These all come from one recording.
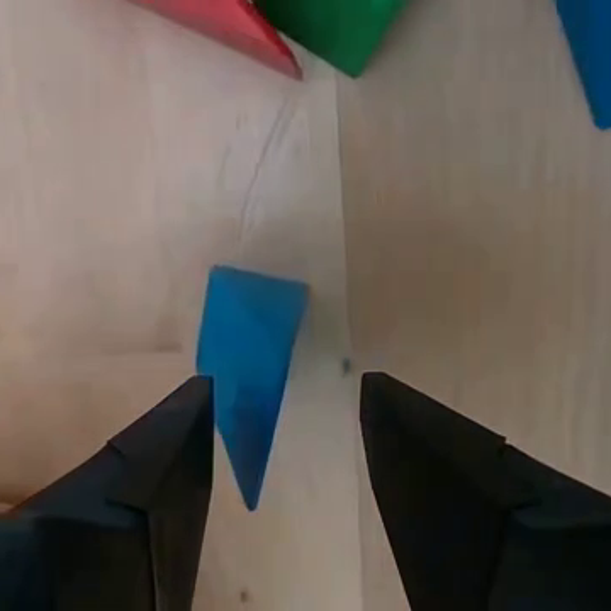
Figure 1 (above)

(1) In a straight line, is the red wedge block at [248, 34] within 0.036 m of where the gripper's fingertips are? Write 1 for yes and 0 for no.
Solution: 0
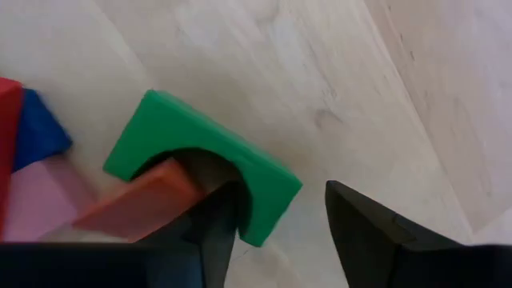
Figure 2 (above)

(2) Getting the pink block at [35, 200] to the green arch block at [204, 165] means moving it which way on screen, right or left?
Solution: Right
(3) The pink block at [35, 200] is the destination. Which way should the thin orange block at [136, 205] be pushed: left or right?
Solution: Left
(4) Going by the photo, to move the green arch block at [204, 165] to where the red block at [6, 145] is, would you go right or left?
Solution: Left
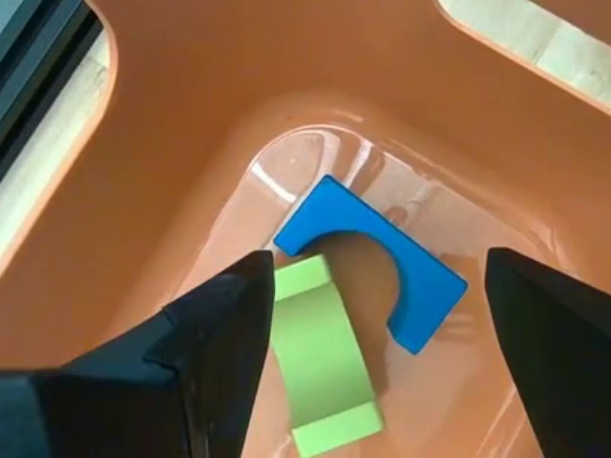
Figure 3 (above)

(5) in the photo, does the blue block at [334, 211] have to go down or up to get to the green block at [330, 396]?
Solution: Down
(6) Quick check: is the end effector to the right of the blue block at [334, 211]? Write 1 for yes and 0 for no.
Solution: 1
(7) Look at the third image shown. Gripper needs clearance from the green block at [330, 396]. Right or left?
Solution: Right
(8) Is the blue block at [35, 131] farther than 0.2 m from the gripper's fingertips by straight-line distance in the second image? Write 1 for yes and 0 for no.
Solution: 0
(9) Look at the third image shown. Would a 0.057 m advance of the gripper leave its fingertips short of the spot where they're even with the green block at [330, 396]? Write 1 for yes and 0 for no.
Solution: 0
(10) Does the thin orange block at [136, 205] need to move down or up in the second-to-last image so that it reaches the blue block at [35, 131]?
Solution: Up
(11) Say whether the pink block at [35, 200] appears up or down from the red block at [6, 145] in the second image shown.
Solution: Down
